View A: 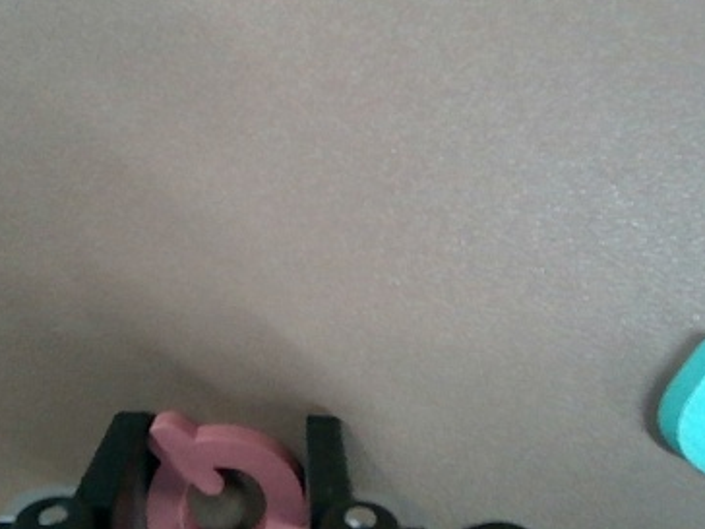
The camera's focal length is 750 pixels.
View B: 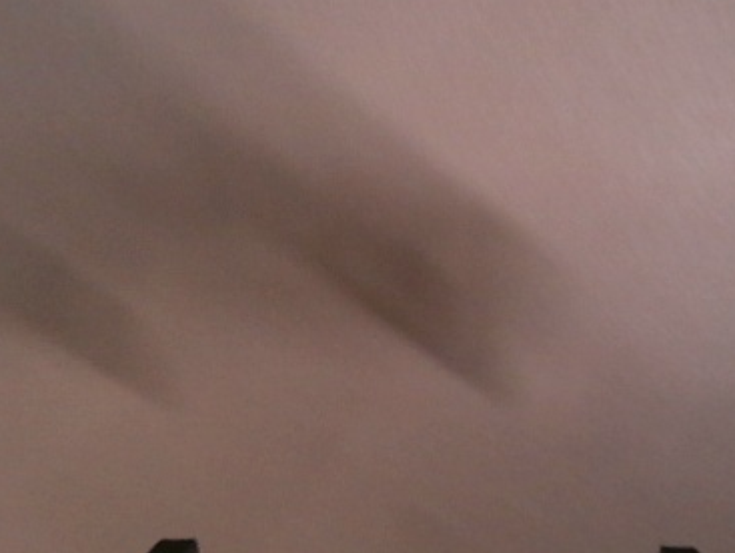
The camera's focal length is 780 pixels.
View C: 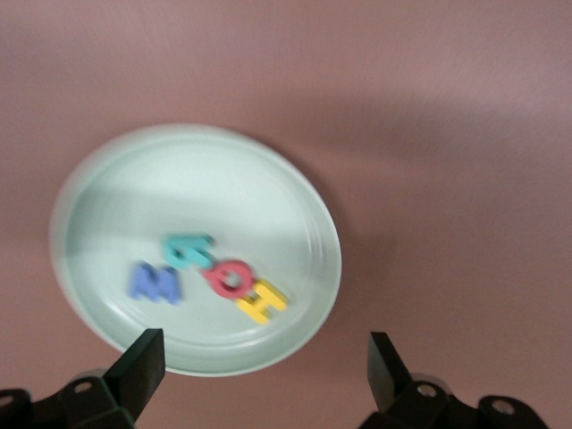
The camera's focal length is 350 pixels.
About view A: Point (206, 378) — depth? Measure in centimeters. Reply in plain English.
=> From where the picture was taken, point (206, 378) is about 15.5 cm away.
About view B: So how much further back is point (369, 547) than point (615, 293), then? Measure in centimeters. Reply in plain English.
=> The extra depth of point (369, 547) over point (615, 293) is 3.7 cm.
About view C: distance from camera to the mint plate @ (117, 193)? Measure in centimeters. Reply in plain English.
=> From where the picture was taken, the mint plate @ (117, 193) is about 24.2 cm away.
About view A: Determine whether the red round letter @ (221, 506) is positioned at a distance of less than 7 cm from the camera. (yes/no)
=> no
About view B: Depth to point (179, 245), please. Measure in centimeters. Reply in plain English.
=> From where the picture was taken, point (179, 245) is about 20.5 cm away.
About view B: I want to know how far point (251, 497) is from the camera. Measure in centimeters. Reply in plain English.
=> From the lens, point (251, 497) is about 23.1 cm away.
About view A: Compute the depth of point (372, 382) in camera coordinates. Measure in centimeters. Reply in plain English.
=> Point (372, 382) appears at a camera distance of 15.8 cm.
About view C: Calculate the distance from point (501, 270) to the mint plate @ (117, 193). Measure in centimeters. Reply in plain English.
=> Measured in 3D, the distance from point (501, 270) to the mint plate @ (117, 193) is 30.7 cm.
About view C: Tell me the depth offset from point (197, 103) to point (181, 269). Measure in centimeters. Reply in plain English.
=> The depth of point (181, 269) minus the depth of point (197, 103) comes out to 4.5 cm.
